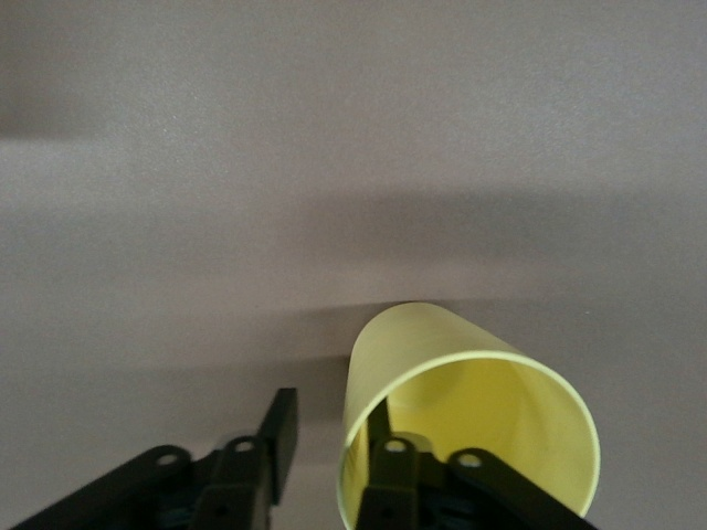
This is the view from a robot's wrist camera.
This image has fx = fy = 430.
> Tell me the distance from the viewpoint to the surface at <461, 25>. (Unit: centimeters) A rough figure will do.
17
> Tell me how far into the scene the cup located at <464, 387> sits, measured from the camera. (Unit: centimeters) A rough figure will do.
19
> Estimate the real-world distance between the cup located at <464, 387> and the surface at <344, 173>. (Unit: centimeters) A rough figure will do.
11
> Depth estimate for the surface at <580, 308>, please. (Unit: centimeters) A rough figure will do.
20
